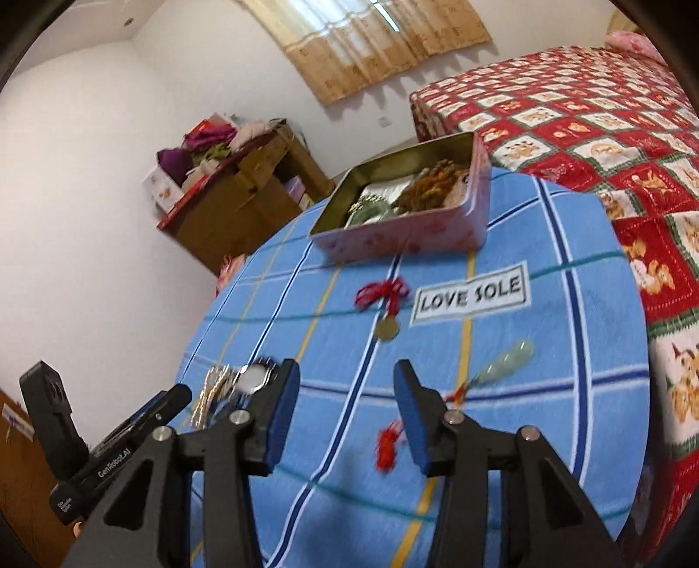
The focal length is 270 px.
Tell me: the point at <373, 318> or the point at <427, 364>, which is nearer the camera?
the point at <427, 364>
Tell me: the point at <164, 237> or the point at <394, 185>, which is nearer the camera?
the point at <394, 185>
Tell me: the point at <279, 279> or the point at <467, 441>, which is nearer the camera?
the point at <467, 441>
is the point at <292, 154> closer than 400 centimeters to the camera
yes
Tell me the distance between the point at <394, 185> and the point at <279, 279>.
21.4 centimeters
